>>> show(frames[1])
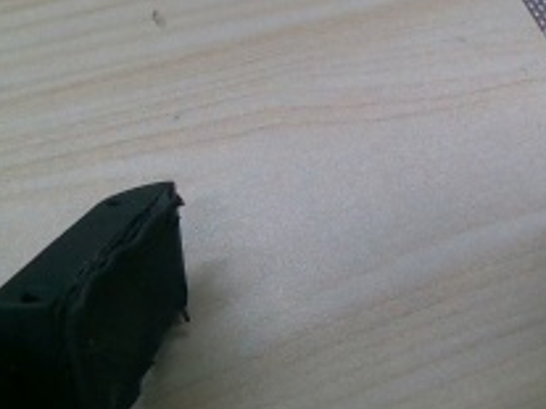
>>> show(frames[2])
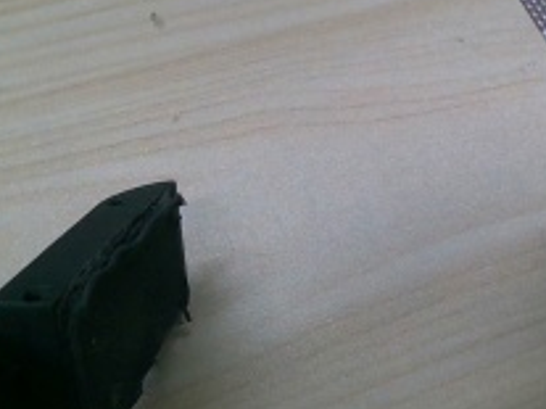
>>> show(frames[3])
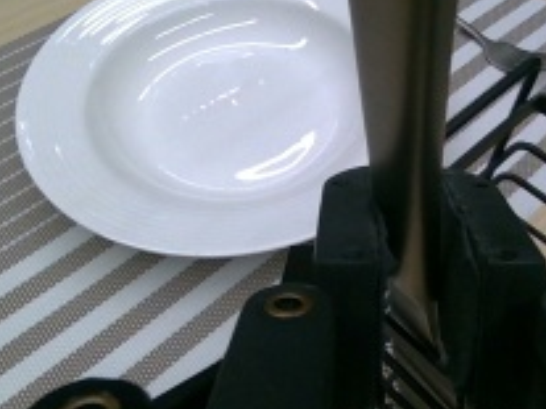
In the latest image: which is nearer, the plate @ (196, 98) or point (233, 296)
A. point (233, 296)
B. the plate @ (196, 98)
A. point (233, 296)
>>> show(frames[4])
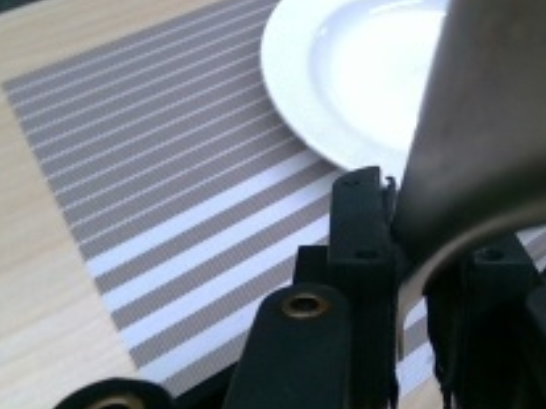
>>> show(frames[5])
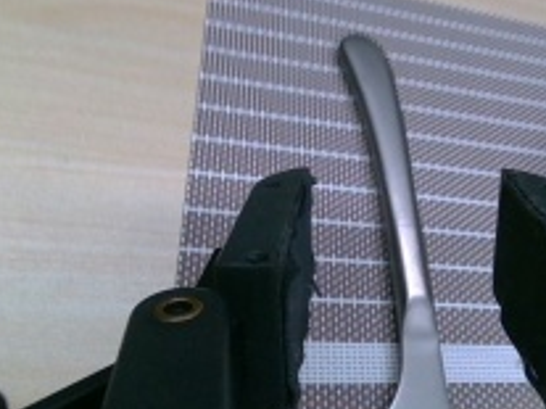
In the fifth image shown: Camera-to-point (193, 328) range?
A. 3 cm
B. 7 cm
B. 7 cm
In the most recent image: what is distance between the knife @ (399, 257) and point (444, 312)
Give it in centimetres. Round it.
2 cm
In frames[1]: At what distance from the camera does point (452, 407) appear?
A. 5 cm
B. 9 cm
B. 9 cm
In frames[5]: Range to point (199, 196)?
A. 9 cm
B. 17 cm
B. 17 cm
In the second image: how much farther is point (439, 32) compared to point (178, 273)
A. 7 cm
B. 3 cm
B. 3 cm
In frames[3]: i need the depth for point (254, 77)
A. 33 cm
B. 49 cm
A. 33 cm
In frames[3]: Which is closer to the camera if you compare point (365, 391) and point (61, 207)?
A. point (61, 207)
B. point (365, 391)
B. point (365, 391)
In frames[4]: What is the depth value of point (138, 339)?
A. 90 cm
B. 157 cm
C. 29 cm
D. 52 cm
C. 29 cm
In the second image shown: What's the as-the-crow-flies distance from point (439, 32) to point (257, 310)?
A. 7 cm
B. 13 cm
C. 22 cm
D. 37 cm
A. 7 cm
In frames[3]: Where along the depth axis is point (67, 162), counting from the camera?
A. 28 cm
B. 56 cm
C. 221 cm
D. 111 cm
A. 28 cm
